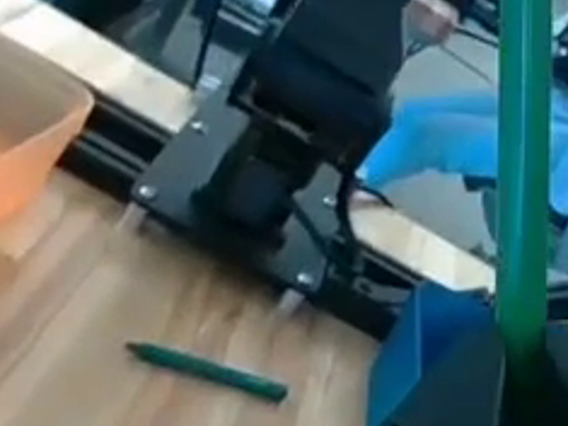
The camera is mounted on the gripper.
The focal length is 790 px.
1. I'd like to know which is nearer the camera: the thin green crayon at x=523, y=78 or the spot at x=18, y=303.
The thin green crayon at x=523, y=78.
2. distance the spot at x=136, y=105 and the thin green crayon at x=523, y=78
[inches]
Approximately 22.3 inches.
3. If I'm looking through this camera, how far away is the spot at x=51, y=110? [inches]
Approximately 20.0 inches.
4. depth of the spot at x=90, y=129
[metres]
Approximately 0.571 metres.
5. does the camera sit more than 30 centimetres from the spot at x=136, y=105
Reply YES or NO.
YES.
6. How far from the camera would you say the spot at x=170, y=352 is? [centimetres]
Approximately 43.8 centimetres.
